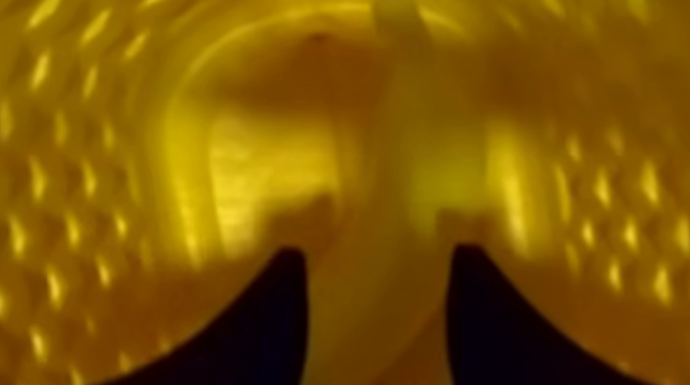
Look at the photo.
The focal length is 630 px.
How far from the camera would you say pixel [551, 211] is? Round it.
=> 8in
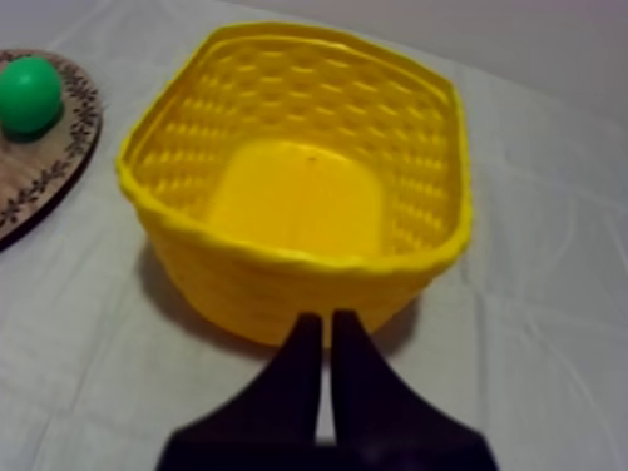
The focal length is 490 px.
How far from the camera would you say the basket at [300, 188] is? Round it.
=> 15in
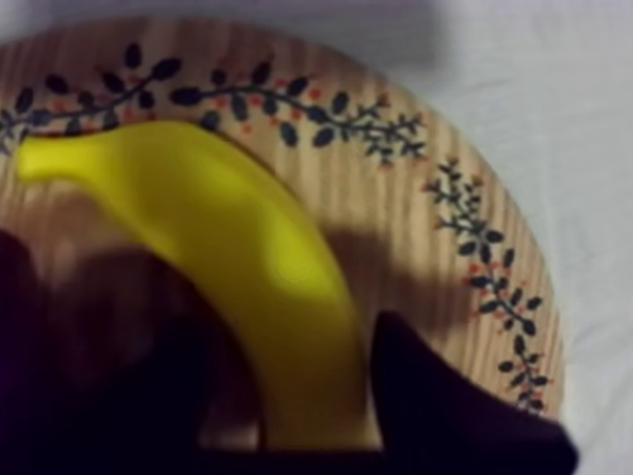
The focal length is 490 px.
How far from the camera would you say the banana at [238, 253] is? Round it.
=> 5in
